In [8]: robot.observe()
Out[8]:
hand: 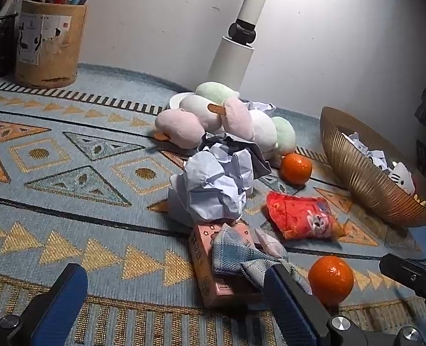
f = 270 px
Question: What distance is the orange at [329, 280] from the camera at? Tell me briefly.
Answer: 18 centimetres or so.

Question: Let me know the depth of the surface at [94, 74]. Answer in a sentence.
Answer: It's roughly 38 centimetres from the lens.

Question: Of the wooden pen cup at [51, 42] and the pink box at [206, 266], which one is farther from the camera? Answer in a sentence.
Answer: The wooden pen cup lies farther out.

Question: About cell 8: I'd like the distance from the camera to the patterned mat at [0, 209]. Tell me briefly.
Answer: Estimated at 15 centimetres.

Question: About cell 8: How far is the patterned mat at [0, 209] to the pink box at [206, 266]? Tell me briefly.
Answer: 15 centimetres

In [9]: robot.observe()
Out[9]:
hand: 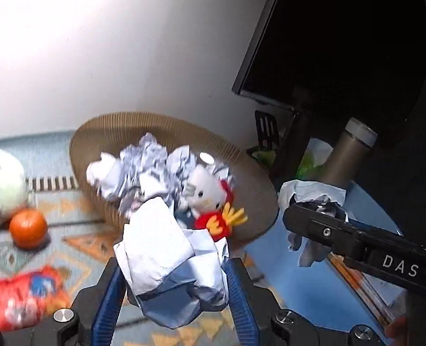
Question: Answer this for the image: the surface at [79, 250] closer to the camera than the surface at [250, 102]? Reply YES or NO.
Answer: YES.

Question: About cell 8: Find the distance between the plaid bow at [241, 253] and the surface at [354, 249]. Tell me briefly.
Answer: Roughly 19 centimetres in a straight line.

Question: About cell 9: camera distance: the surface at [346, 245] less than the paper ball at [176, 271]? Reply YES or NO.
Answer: NO.

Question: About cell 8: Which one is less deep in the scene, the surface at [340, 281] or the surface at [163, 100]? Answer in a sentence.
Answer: The surface at [340, 281] is nearer the lens.

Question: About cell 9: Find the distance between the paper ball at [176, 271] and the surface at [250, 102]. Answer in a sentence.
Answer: It comes to 50 centimetres.

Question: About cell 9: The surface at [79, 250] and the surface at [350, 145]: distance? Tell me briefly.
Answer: Around 50 centimetres.

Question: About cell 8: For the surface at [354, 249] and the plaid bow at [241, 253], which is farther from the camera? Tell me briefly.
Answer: Looks like the surface at [354, 249].

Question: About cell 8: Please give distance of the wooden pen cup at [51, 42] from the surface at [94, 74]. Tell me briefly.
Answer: Somewhere around 11 centimetres.

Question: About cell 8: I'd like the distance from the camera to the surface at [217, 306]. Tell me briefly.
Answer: 16 centimetres or so.

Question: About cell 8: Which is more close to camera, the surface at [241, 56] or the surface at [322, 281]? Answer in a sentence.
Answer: The surface at [322, 281] is nearer.

